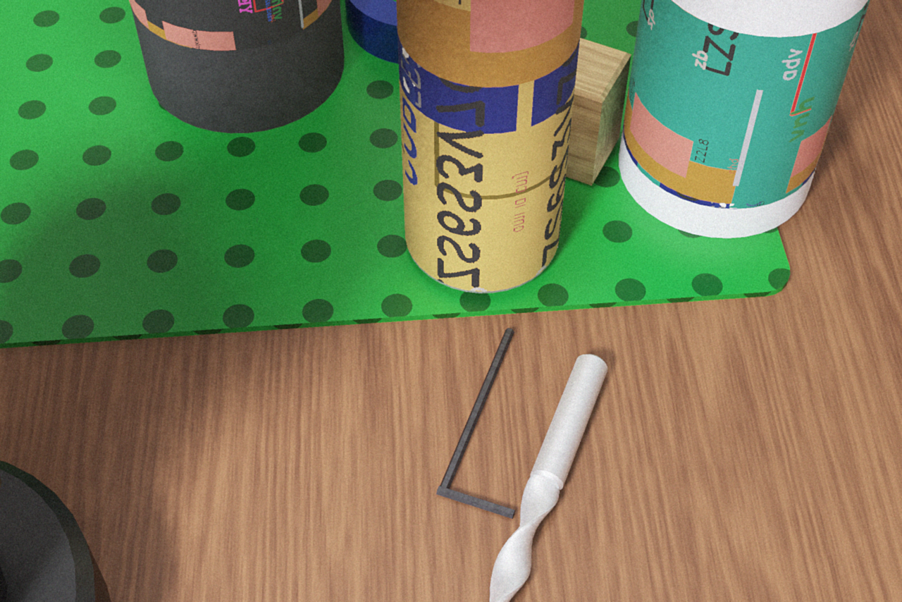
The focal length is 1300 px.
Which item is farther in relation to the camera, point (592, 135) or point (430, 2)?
point (592, 135)

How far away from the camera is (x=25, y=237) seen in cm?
45.3

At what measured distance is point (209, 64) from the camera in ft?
1.504

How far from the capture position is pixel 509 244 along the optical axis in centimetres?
41.5

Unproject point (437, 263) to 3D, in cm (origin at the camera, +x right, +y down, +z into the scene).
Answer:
(-0.5, -1.2, 42.9)

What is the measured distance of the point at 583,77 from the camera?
1.447ft

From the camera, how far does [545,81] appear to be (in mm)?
366

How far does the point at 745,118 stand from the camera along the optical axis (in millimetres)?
409

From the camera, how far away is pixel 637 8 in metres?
0.529

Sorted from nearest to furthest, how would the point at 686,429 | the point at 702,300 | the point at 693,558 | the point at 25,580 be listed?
the point at 25,580
the point at 693,558
the point at 686,429
the point at 702,300

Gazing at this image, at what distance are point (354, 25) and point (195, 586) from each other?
9.24 inches

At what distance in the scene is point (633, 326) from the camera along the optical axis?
1.422 feet

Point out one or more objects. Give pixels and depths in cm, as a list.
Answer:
- hex key (467, 435): 40.4 cm

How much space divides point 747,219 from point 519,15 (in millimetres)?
142

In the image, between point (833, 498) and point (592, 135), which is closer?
point (833, 498)

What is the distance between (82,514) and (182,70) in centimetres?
16.5

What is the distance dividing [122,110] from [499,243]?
0.553 feet

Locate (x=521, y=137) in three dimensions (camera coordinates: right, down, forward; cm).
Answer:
(2.0, -4.8, 37.8)
